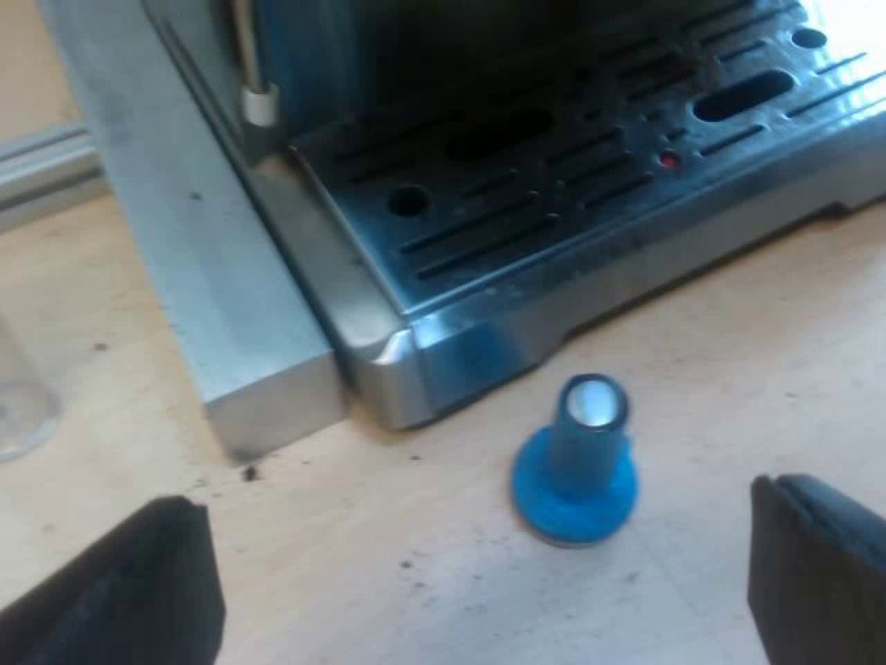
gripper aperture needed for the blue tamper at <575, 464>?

The real-world width of the blue tamper at <575, 464> is close to 4.9 cm.

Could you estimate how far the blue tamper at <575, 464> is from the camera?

Measured from the camera, the blue tamper at <575, 464> is 29.8 cm away.

